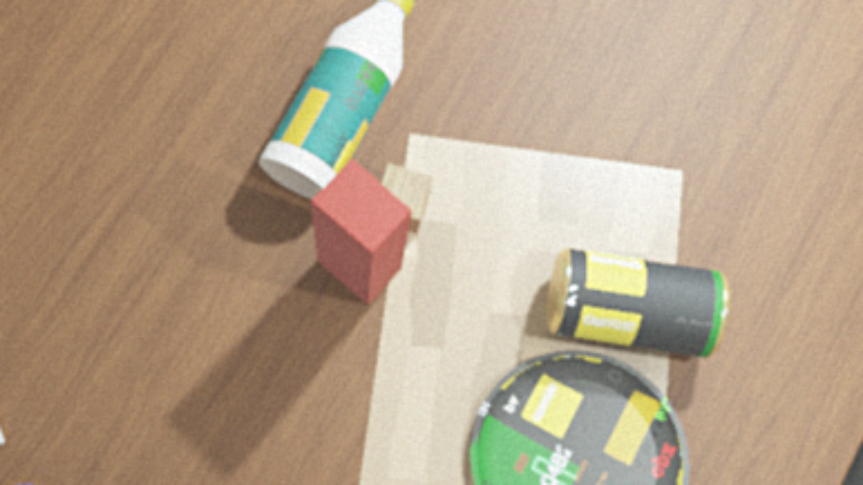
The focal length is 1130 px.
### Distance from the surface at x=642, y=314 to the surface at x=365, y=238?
22 cm

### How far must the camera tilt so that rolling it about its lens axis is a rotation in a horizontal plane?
16 deg

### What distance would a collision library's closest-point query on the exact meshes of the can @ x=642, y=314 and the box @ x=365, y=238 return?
12 cm

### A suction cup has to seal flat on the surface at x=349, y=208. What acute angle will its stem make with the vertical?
0 deg

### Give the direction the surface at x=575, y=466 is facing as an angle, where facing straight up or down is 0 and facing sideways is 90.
0 deg

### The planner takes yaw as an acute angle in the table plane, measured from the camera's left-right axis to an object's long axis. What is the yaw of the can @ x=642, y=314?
8 deg

